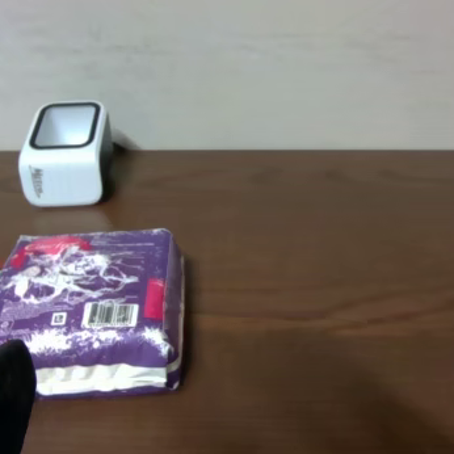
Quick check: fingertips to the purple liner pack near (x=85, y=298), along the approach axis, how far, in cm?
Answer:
approx. 14.6 centimetres
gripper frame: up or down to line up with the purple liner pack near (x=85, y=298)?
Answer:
down
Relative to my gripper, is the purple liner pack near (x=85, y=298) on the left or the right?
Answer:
left
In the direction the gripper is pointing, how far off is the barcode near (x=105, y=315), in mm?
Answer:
approx. 134 millimetres
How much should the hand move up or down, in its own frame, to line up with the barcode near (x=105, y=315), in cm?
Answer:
down: 8.9 centimetres
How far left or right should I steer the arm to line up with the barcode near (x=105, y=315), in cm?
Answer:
left: 8.0 centimetres
